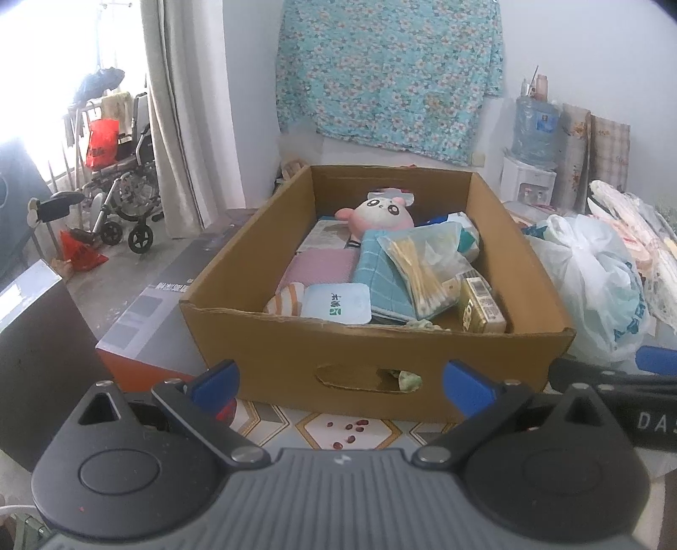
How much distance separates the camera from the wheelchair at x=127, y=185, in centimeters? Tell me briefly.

The wheelchair at x=127, y=185 sits 144.9 cm from the camera.

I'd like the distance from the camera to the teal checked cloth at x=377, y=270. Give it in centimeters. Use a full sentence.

The teal checked cloth at x=377, y=270 is at a depth of 39.9 cm.

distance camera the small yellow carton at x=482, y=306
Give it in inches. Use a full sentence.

The distance from the camera to the small yellow carton at x=482, y=306 is 11.8 in.

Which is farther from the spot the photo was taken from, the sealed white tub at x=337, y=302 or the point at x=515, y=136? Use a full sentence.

In this photo, of the sealed white tub at x=337, y=302 and the point at x=515, y=136, the more distant one is the point at x=515, y=136.

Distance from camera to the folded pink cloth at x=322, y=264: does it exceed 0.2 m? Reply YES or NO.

YES

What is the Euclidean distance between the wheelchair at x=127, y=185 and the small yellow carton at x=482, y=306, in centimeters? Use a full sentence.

The actual distance between the wheelchair at x=127, y=185 and the small yellow carton at x=482, y=306 is close to 187.4 cm.

